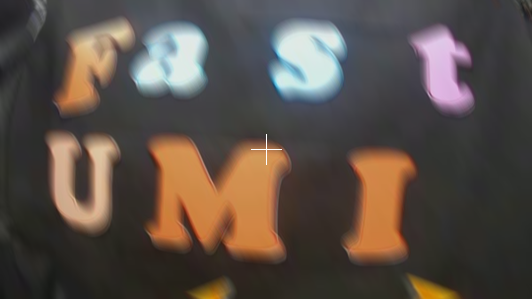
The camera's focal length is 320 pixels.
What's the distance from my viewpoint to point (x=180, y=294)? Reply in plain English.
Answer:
I'd estimate 77.3 cm.
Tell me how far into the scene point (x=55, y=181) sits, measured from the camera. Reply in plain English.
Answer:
Depth: 90.8 cm.
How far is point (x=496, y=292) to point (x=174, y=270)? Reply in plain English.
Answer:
About 86.8 cm, straight-line.
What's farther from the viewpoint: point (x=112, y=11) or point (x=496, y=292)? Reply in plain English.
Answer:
The more distant is point (x=112, y=11).
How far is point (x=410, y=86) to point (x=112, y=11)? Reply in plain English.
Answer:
Around 102.1 cm, point to point.
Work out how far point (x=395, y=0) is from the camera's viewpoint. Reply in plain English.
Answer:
81.0 cm, roughly.
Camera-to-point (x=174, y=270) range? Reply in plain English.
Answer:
About 78.2 cm.
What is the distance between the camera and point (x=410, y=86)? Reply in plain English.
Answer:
It's 74.7 cm away.
